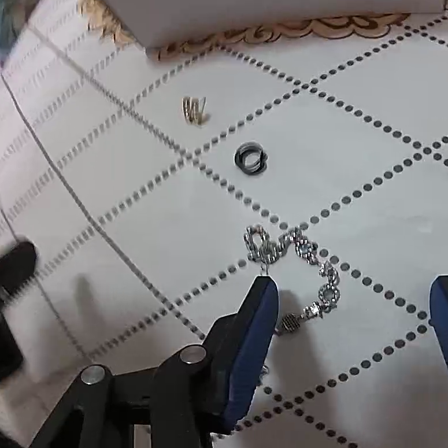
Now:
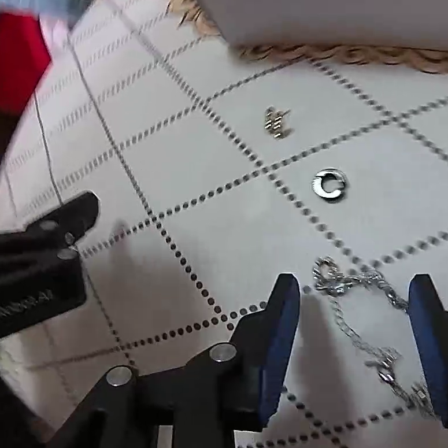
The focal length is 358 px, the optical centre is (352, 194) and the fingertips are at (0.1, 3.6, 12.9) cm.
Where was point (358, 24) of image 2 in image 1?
[262, 5]
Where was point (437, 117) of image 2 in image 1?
[346, 77]
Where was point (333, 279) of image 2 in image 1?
[266, 247]
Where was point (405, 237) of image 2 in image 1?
[330, 196]
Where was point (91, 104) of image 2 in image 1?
[28, 131]
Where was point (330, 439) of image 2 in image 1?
[305, 418]
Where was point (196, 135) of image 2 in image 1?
[125, 138]
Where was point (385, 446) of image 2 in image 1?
[358, 415]
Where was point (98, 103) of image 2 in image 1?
[34, 129]
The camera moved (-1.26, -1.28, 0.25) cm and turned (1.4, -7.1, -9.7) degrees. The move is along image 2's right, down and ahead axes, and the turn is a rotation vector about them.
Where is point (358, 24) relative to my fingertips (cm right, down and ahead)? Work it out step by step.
Match in image 1: (262, 5)
Lens distortion: too large to triangulate
Estimated depth ≈ 16.5 cm
Right of the camera ≈ 0.3 cm
Down from the camera ≈ -8.5 cm
Offset = (right, down, depth) - fingertips = (0.3, -8.5, 16.5) - (0.1, 3.6, 12.9) = (0.2, -12.1, 3.6) cm
Between the fingers? no
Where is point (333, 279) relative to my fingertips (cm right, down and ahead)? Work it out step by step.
Match in image 1: (266, 247)
Lens distortion: small
With the camera's turn undone = (266, 247) rotated by (-1.4, 7.1, 9.7) degrees = (303, 243)
Parallax in y = 243 - 279 = -36 px
Pixels from centre = 243 - 194 = 49 px
Depth = (focal length · move down - pixels from centre · move ahead) / parallax = (358 · (-1.28) - 49 · 0.25) / (-36) = (-458.24 - 12.25) / (-36) = -470.49 / (-36) = 13.1 cm
Right of the camera = (x - centre x) · depth / focal length = (333 - 352) · 13.1 / 358 = -0.7 cm
Down from the camera = (y - centre y) · depth / focal length = (279 - 194) · 13.1 / 358 = 3.1 cm
Offset = (right, down, depth) - fingertips = (-0.7, 3.1, 13.1) - (0.1, 3.6, 12.9) = (-0.8, -0.5, 0.2) cm
Between the fingers? yes
